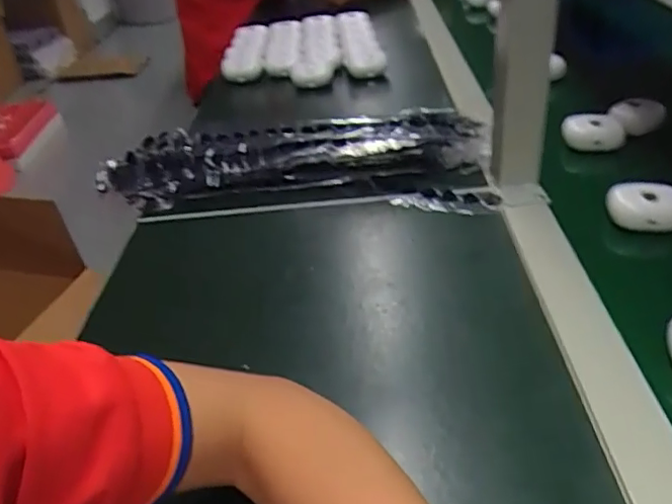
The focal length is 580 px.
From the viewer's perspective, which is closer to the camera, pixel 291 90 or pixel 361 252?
pixel 361 252

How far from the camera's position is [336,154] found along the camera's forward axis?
58.8cm

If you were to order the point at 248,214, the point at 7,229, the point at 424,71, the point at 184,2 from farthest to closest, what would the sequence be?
1. the point at 184,2
2. the point at 7,229
3. the point at 424,71
4. the point at 248,214

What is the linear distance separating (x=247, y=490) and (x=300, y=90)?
66.6 cm

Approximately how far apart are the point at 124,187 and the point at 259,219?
0.470ft

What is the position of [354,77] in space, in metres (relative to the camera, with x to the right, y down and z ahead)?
(0.028, -0.255, 0.844)

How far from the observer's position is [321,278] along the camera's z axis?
476 millimetres

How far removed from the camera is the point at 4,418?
205 mm

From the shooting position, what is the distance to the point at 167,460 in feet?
0.786

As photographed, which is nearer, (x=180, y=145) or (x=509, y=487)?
(x=509, y=487)

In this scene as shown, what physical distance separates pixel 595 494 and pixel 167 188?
1.517ft

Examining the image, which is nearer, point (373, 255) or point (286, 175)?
point (373, 255)

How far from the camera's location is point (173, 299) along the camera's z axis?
0.517 meters

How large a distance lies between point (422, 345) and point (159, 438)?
0.681ft

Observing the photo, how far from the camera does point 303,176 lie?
586mm

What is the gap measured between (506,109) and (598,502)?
37.8 centimetres

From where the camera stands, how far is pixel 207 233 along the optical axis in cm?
56.8

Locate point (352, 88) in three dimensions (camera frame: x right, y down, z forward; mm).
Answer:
(24, -230, 815)

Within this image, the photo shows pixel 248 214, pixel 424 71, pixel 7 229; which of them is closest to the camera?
pixel 248 214

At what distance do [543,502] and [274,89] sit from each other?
27.68 inches

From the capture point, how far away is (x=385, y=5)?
3.777 ft

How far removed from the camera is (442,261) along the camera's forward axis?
0.459 meters

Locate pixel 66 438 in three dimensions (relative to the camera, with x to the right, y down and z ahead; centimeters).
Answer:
(-9.6, 6.7, 21.1)
